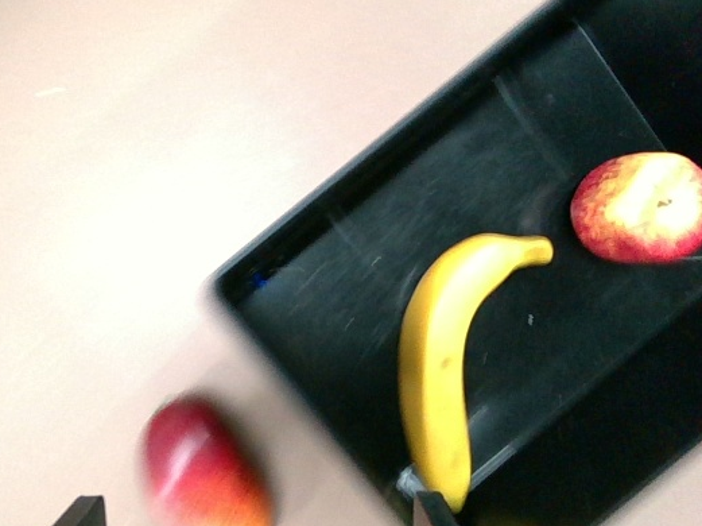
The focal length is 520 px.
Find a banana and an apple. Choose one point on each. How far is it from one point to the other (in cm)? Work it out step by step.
Banana: pixel (473, 267), depth: about 31.9 cm
Apple: pixel (644, 208), depth: about 30.9 cm
Offset across the image: about 10.6 cm
Depth offset = 31.9 - 30.9 = 1.0 cm
Straight-line distance = sqrt(offset across the image^2 + depth offset^2) = sqrt(10.6^2 + 1.0^2) = 10.6 cm
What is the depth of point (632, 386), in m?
0.357
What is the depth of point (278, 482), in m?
0.369
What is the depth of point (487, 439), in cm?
37.8
